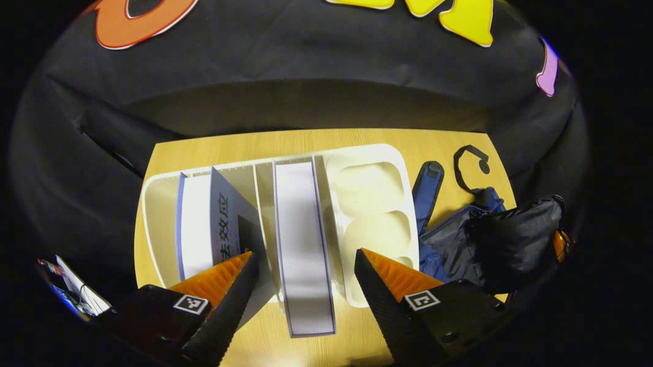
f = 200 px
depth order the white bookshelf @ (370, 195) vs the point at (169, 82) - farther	point at (169, 82)
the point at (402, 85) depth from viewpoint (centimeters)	31
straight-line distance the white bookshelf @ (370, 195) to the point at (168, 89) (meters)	0.40
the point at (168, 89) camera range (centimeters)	23
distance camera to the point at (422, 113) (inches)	15
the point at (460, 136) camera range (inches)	18
